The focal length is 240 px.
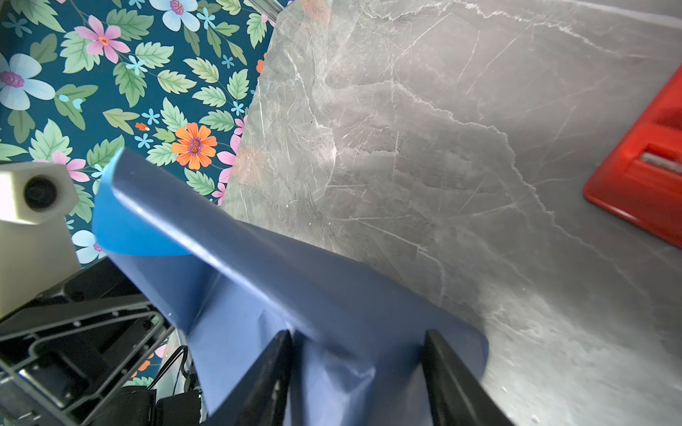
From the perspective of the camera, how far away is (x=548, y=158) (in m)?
0.158

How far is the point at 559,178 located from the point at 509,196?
2.9cm

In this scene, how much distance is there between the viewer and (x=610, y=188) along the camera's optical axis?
0.113 m

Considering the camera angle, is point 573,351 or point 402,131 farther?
point 402,131

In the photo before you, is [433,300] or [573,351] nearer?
[573,351]

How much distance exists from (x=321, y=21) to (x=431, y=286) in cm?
45.0

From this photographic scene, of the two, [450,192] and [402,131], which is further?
[402,131]

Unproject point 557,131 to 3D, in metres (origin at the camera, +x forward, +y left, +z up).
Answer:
(0.158, -0.132, 0.047)

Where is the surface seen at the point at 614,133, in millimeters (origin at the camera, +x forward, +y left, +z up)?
(139, -150, 40)

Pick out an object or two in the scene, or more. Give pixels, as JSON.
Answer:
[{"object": "red tape dispenser", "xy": [642, 176]}]

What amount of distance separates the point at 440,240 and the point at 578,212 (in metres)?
0.086

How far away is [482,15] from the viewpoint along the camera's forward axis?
0.213m

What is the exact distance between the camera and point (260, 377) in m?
0.067

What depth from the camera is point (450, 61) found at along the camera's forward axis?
22.5 centimetres

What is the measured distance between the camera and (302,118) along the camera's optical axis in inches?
15.46

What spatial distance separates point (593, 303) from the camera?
5.14 inches

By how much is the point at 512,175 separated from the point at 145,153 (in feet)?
2.280

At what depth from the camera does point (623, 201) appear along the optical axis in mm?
112
